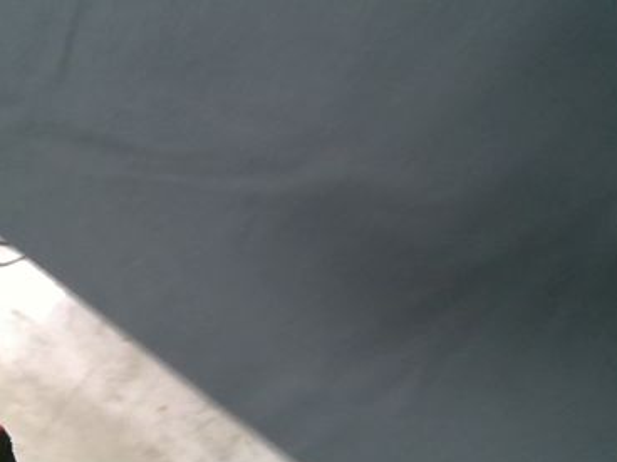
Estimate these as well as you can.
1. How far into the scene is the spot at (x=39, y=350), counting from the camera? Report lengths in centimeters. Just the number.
170.8
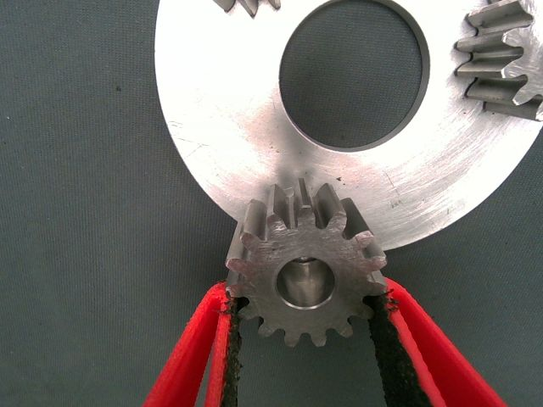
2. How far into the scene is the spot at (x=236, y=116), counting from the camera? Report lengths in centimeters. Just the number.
11.6
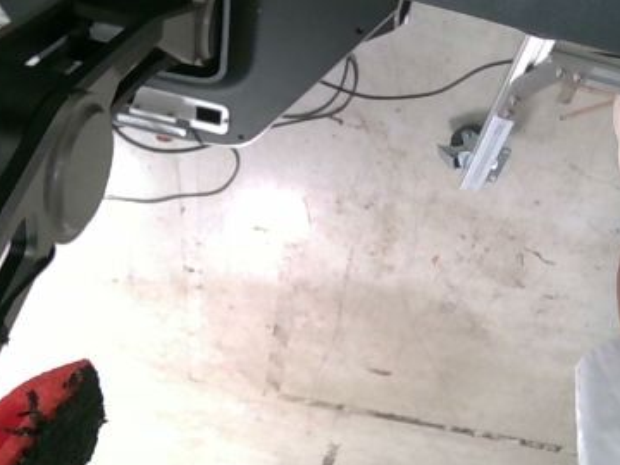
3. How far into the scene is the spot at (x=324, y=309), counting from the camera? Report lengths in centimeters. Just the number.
194.8
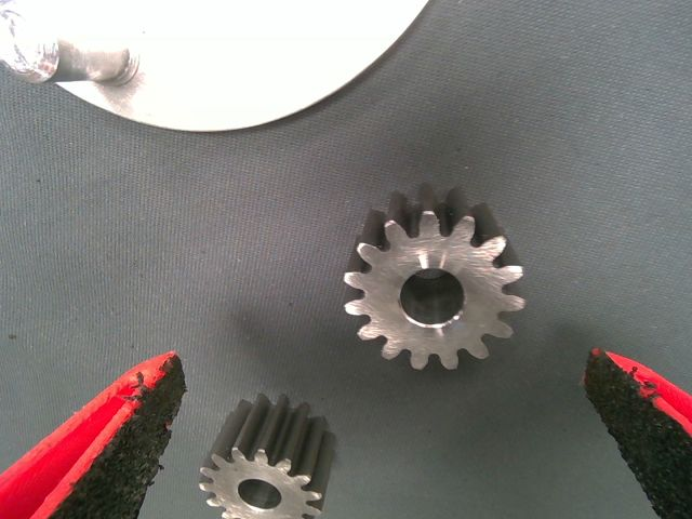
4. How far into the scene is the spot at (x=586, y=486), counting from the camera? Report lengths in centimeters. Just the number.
14.8
